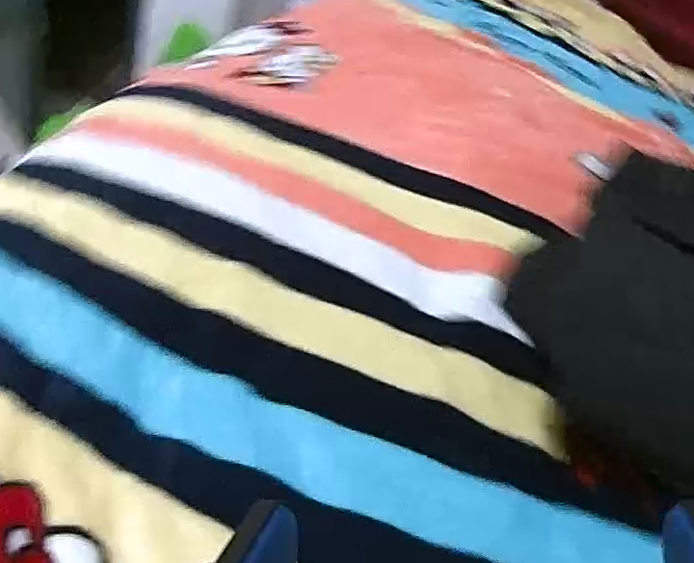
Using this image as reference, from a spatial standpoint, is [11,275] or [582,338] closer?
[582,338]

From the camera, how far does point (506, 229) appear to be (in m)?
0.468

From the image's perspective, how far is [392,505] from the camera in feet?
0.860

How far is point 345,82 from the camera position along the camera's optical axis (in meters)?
0.648

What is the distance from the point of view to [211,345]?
0.327 metres

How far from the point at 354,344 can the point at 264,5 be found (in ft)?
3.960

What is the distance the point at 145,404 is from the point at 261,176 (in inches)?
8.89

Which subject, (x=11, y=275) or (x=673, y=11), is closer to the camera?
(x=11, y=275)

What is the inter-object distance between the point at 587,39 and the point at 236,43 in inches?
34.20

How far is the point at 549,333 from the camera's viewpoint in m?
0.307

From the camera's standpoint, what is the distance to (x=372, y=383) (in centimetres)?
32.3

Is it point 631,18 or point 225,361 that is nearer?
point 225,361

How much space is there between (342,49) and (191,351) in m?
0.535

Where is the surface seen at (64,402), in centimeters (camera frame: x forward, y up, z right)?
(27.3, -5.6, -14.7)

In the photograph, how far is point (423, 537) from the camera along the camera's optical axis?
249mm

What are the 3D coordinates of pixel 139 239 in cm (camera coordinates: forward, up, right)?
(38.2, 3.0, -14.1)

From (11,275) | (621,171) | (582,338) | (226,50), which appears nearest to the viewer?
(582,338)

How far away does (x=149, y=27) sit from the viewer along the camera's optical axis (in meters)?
1.275

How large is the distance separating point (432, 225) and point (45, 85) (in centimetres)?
128.4

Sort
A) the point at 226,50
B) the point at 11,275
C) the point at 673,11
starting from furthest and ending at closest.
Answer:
the point at 673,11
the point at 226,50
the point at 11,275

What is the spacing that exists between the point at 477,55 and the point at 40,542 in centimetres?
88.6

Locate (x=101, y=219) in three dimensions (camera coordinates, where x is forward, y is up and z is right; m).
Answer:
(0.390, 0.046, -0.174)

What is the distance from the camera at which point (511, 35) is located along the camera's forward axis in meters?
1.051
